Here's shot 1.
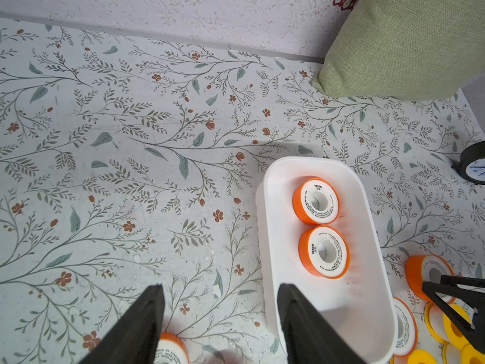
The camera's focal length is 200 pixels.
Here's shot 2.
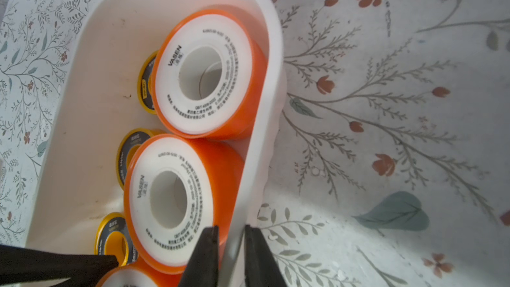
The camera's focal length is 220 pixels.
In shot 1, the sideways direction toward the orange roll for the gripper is right.
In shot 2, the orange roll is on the left.
